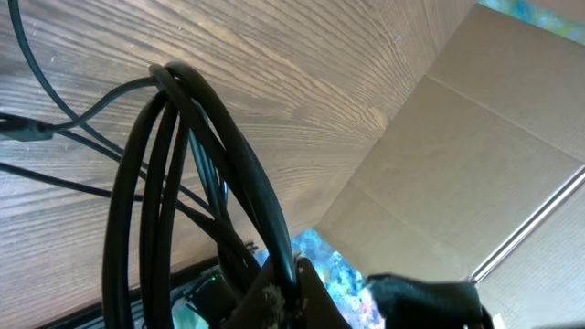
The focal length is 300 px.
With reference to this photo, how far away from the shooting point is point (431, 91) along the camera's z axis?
2.751 feet

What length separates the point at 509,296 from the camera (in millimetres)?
756

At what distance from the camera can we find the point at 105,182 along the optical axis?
267mm

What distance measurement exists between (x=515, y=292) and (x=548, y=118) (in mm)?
445

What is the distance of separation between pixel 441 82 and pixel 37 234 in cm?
90.4

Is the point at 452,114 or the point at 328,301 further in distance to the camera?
the point at 452,114

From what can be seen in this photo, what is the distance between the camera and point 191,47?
0.246 m

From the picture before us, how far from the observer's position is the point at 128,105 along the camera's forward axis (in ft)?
0.778

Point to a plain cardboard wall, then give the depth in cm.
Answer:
(475, 155), 78.8 cm

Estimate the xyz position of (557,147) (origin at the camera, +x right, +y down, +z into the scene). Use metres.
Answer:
(0.634, -0.042, 0.707)

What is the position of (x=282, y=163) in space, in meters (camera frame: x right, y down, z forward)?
(-0.018, -0.003, 0.517)

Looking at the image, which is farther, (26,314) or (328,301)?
(26,314)

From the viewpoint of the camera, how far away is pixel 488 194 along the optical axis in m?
0.775

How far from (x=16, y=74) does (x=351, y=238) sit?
91.8cm

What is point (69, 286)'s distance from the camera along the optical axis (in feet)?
1.031

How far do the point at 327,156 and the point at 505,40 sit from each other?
22.21 inches

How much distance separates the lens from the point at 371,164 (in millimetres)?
929

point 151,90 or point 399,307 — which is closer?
point 399,307
